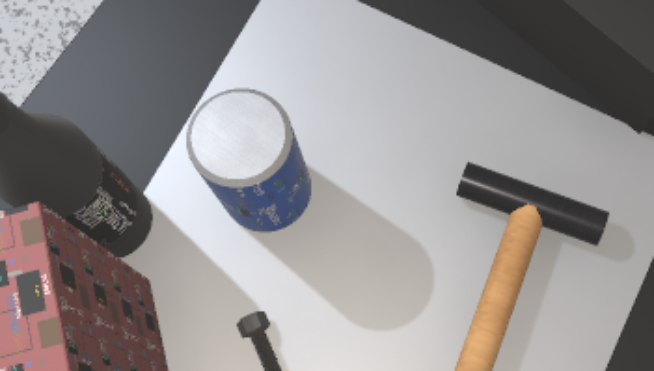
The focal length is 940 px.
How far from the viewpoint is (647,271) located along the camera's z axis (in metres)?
0.67

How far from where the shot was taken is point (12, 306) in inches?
19.28

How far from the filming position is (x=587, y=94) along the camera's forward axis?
2.355 ft

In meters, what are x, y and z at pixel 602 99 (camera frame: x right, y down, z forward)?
(0.212, -0.066, 0.705)

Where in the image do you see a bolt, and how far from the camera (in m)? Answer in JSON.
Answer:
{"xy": [265, 353], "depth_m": 0.668}

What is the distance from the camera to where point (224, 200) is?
63.8 centimetres

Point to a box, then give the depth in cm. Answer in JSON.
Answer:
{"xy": [51, 366], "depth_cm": 47.9}

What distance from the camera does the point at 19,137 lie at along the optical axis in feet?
1.73

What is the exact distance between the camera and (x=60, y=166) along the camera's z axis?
565 mm

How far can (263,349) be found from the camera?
2.194 feet

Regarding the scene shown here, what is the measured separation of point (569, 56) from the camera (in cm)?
69.5
